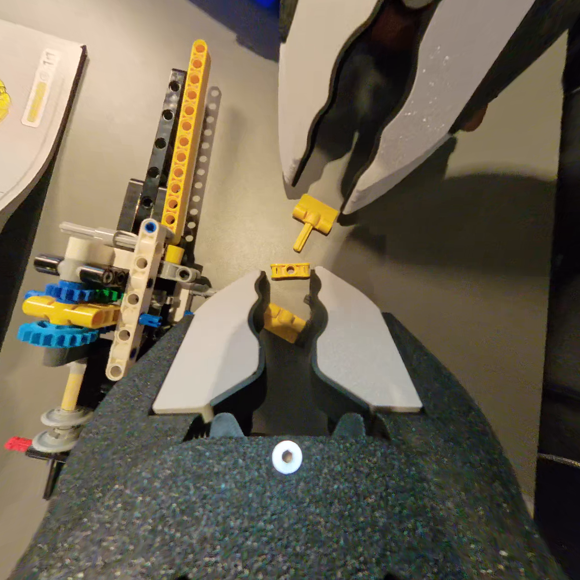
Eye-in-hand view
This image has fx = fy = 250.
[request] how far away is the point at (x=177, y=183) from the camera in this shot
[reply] 12.4 cm
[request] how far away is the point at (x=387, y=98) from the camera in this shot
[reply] 15.4 cm
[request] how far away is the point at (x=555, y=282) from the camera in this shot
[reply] 16.2 cm
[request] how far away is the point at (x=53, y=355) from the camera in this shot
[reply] 9.0 cm
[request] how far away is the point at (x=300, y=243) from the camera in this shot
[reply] 14.5 cm
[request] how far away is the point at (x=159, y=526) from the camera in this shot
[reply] 4.1 cm
